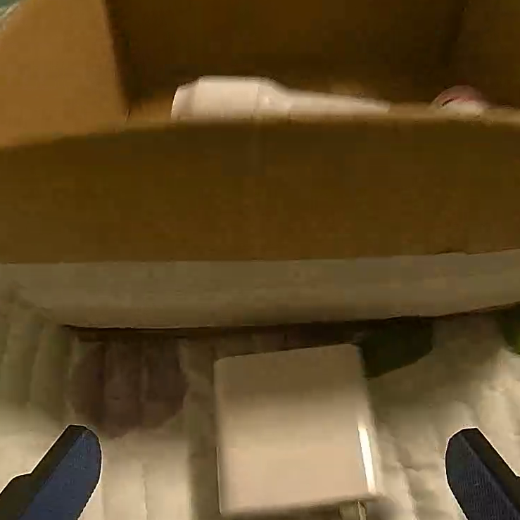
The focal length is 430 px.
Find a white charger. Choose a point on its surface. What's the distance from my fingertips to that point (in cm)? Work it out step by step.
Where the fingertips would meet: pixel (271, 422), depth ≈ 13.1 cm
White charger: pixel (295, 432), depth ≈ 12.9 cm
Ahead = object depth − fingertip depth = 12.9 − 13.1 = -0.2 cm
Right of the fingertips ≈ 0.7 cm
Down from the fingertips ≈ 0.3 cm
Straight-line distance = √(ahead² + right² + down²) = √((-0.2)² + 0.7² + 0.3²) = 0.8 cm
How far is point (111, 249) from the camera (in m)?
0.105
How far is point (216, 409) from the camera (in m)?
0.134
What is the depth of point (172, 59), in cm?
23.4
